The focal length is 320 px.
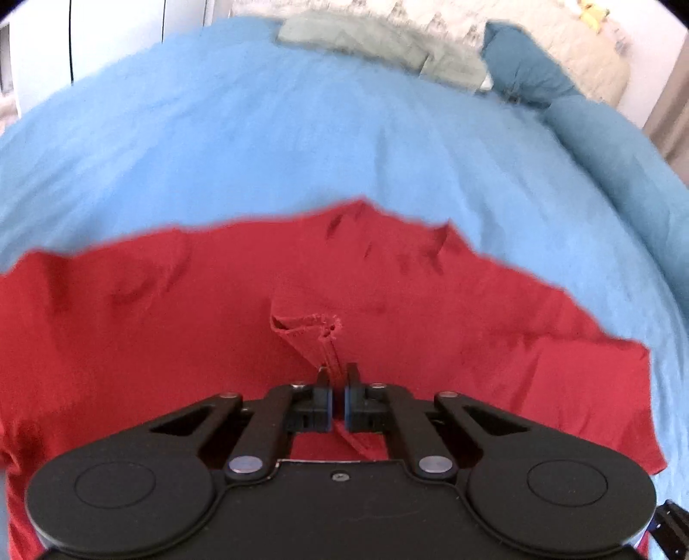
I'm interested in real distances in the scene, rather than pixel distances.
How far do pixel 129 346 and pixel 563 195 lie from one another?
2.083 ft

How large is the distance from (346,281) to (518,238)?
0.23m

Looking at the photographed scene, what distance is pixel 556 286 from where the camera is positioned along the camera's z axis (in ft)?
0.93

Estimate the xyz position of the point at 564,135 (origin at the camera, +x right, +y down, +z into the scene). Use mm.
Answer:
(658, -477, 689)

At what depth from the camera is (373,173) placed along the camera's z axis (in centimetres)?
31.4

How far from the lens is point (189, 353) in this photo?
15.7 centimetres

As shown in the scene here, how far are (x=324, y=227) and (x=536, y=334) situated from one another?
0.633 feet

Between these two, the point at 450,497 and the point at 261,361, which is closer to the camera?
the point at 450,497

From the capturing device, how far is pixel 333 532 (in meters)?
0.04

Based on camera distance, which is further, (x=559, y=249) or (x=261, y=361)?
(x=559, y=249)

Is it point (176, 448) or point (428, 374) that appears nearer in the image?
point (176, 448)

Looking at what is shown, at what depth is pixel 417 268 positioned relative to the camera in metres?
0.24

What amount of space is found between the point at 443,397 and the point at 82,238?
0.26m

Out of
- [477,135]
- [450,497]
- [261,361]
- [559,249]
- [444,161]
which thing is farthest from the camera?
[477,135]

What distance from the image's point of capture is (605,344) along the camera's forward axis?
245mm

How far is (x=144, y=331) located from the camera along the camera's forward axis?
0.512 ft

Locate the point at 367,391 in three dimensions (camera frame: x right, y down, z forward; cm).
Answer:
(0.8, 3.4, 10.9)

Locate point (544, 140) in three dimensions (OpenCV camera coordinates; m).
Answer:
(0.545, -0.423, 0.661)

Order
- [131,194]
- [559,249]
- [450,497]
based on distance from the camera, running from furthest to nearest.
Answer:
[559,249], [131,194], [450,497]

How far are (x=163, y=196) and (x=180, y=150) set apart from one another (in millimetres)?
78

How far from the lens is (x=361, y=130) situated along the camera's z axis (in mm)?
375

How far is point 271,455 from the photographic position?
0.207 feet

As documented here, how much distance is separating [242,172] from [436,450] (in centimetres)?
27.4
